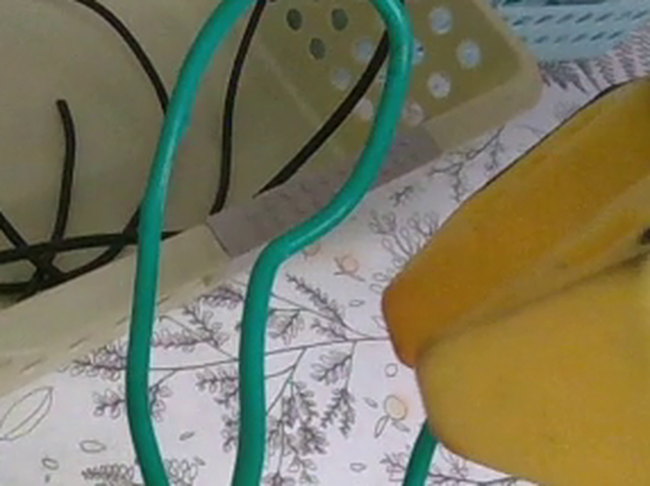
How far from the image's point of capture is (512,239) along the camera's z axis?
16.0cm

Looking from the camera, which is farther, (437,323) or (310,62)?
(310,62)

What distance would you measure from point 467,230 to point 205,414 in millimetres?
131

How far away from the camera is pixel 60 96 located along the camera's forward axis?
0.291 m

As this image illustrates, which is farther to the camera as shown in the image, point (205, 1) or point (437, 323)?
point (205, 1)

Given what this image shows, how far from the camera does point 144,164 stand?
0.294m

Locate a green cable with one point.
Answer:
(403, 62)

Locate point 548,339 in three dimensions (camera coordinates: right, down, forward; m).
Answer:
(0.024, 0.011, 0.101)

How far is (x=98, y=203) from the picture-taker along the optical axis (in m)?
0.277

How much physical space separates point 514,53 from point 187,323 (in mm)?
133

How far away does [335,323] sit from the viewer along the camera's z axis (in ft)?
1.007

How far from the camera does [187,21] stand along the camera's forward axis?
0.339 m

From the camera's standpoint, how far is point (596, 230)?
10.8cm

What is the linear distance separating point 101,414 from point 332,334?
0.291 feet

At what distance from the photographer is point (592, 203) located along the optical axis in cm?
16.0

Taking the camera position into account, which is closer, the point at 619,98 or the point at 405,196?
the point at 619,98

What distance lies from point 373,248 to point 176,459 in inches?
4.65

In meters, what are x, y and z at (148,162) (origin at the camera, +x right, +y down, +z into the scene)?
(-0.060, -0.027, 0.296)
